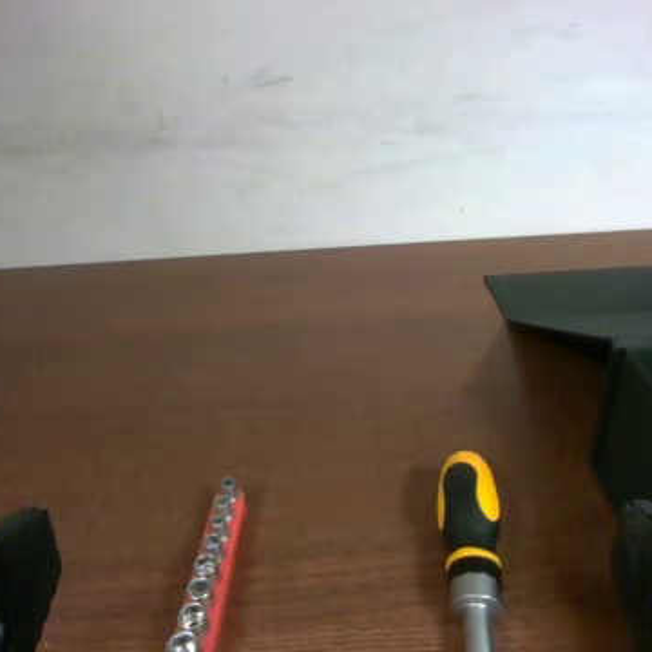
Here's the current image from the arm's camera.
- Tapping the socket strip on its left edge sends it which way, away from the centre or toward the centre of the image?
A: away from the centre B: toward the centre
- B: toward the centre
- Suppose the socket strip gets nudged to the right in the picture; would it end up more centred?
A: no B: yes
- B: yes
